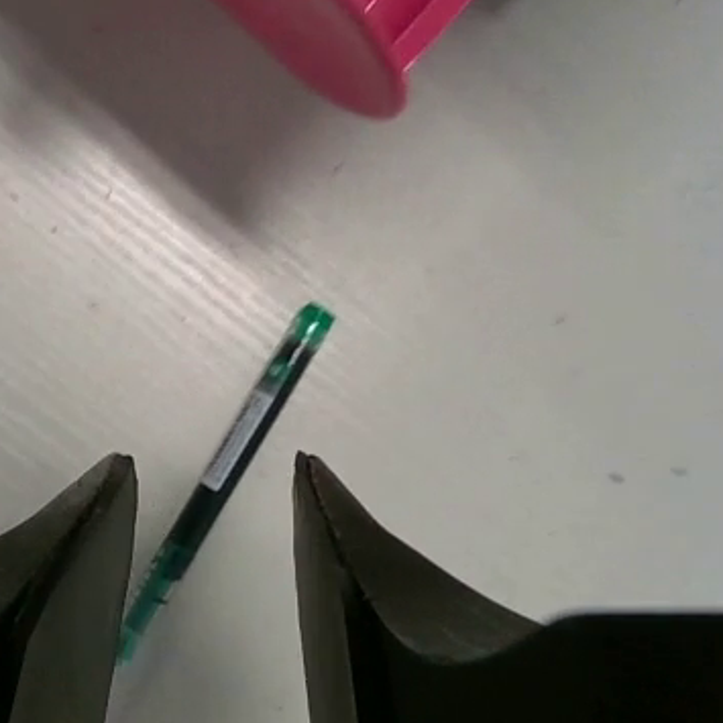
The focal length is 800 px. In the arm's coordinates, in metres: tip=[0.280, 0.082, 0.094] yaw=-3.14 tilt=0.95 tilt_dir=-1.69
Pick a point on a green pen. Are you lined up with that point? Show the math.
Green pen: pixel (312, 322)
Spot straight below the gripper: (179, 456)
Offset right in the image ≈ 0.036 m
Offset up in the image ≈ 0.038 m
Image right, in the arm's axes = (cos(yaw), sin(yaw)) = (cos(-3.14), sin(-3.14)) = (-1.000, -0.002)
Image up, in the arm's axes = (-sin(yaw), cos(yaw)) = (0.002, -1.000)
Move = offset right * image right + offset up * image up = 0.036 * (-1.000, -0.002) + 0.038 * (0.002, -1.000) = (-0.036, -0.038) m
Goal = tip + move = (0.280, 0.082) + (-0.036, -0.038) = (0.244, 0.044) m
Length of the move = sqrt((-0.036)^2 + (-0.038)^2) = 0.052 m
Lined up (within 0.02 m)? 0.052 >= 0.02, so no
